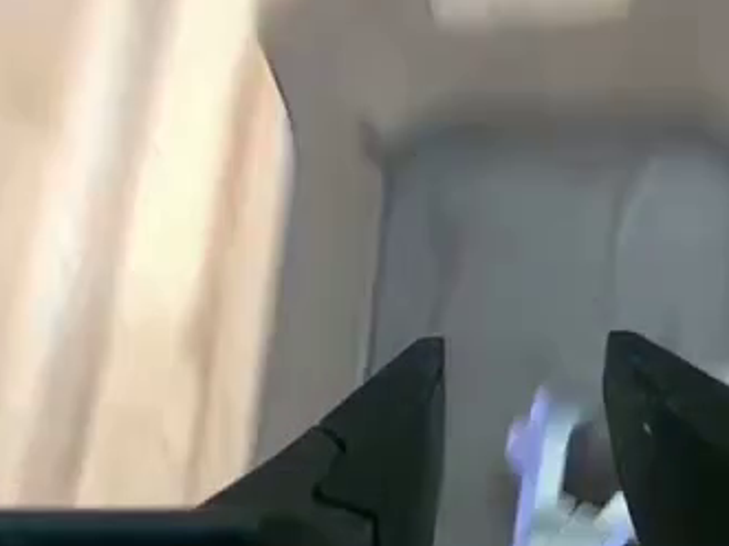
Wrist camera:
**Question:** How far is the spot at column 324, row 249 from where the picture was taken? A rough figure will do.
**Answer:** 10 inches

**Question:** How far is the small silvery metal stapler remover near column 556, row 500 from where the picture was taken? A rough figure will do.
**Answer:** 8 inches

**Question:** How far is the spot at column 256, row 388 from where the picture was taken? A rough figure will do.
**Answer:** 10 inches

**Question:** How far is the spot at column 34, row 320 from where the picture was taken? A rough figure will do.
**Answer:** 12 inches

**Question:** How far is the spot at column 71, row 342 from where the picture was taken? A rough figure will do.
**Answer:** 11 inches

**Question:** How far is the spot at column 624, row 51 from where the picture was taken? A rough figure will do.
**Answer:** 8 inches

